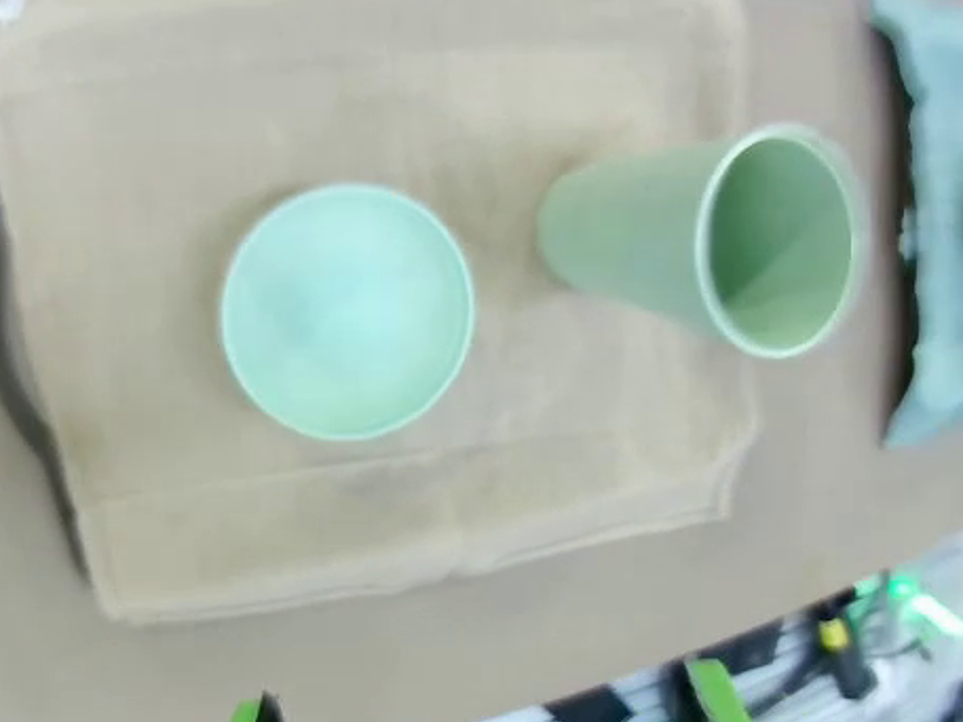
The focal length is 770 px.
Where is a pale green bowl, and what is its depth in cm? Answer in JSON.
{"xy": [349, 313], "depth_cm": 37.1}
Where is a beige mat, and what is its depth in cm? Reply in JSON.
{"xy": [370, 478], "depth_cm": 42.6}
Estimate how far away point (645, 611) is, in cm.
55.0
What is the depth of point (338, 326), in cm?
37.1
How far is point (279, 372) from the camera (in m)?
0.36
